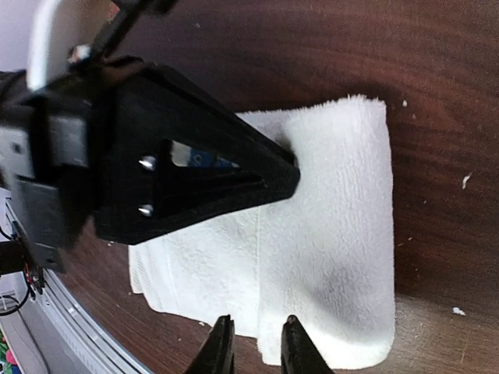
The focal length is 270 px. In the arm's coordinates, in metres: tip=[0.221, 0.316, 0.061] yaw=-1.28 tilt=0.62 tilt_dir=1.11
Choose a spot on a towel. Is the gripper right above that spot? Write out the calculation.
Towel: at (309, 256)
Spot straight below the gripper: (289, 295)
Error right in the picture ≈ 0.010 m
Error up in the picture ≈ 0.022 m
Picture right, in the arm's axes = (cos(yaw), sin(yaw)) = (cos(-1.28), sin(-1.28)) = (0.287, -0.958)
Picture up, in the arm's axes = (-sin(yaw), cos(yaw)) = (0.958, 0.287)
Move = error right · picture right + error up · picture up = 0.010 · (0.287, -0.958) + 0.022 · (0.958, 0.287) = (0.024, -0.003) m
New position = tip + move = (0.221, 0.316) + (0.024, -0.003) = (0.245, 0.313) m
Length of the move = √(0.024² + (-0.003)²) = 0.024 m
Lined up (within 0.02 m)? 0.024 ≥ 0.02, so no
